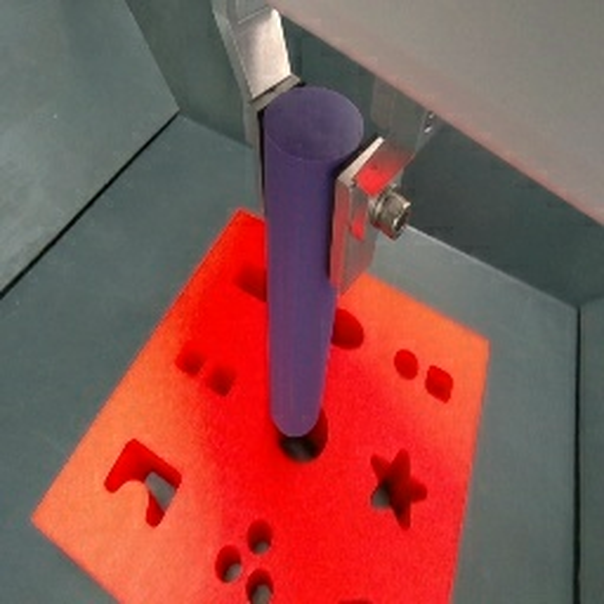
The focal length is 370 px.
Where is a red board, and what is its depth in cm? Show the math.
Position in the image: (373, 515)
Opposite edges: (127, 373), (456, 553)
Span in the image = sqrt((456 - 127)^2 + (553 - 373)^2) = 375 px
Physical span ≈ 22.9 cm
Depth = focal length * physical span / span in the image = 370 * 22.9 / 375 = 22.6 cm
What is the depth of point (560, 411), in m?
0.318
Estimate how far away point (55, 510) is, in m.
0.214
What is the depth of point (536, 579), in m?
0.258
